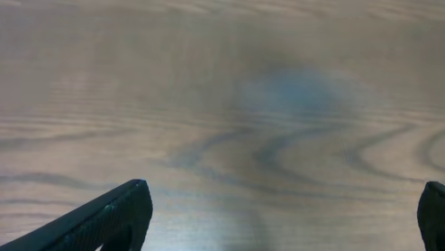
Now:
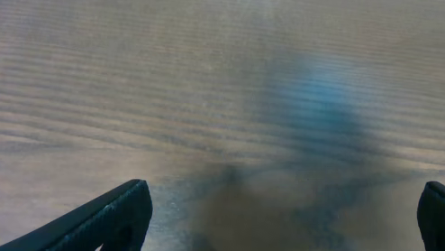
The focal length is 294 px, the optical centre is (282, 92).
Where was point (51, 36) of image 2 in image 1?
[107, 69]
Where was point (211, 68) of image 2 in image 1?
[203, 81]
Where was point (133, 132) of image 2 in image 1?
[166, 120]
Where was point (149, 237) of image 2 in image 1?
[184, 170]
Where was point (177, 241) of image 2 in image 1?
[197, 170]
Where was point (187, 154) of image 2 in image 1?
[197, 130]
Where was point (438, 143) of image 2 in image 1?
[329, 113]
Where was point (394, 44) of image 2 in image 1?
[309, 57]
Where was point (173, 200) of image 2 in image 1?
[193, 152]
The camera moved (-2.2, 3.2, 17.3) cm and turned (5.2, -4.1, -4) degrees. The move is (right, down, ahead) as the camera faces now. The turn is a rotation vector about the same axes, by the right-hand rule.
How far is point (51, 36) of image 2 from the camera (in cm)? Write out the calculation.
Match in image 1: (107, 69)
Lens distortion: small
Without the rotation = (107, 69) rotated by (-5.2, 4.1, 4) degrees = (136, 85)
Disparity in x = 136 - 51 = 85 px
Pixels from centre = 136 - 282 = -146 px
Depth = (focal length · move right - pixels from centre · move ahead) / disparity = (294 · (-2.2) - (-146) · 17.3) / 85 = (-646.8 - (-2525.8)) / 85 = 1879 / 85 = 22.1 cm
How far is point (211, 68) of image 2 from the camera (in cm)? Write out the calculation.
Match in image 1: (203, 81)
Lens distortion: small
Without the rotation = (203, 81) rotated by (-5.2, 4.1, 4) degrees = (225, 103)
Disparity in y = 103 - 68 = 35 px
Pixels from centre = 103 - 92 = 11 px
Depth = (focal length · move down - pixels from centre · move ahead) / disparity = (294 · 3.2 - 11 · 17.3) / 35 = (940.8 - 190.3) / 35 = 750.5 / 35 = 21.4 cm
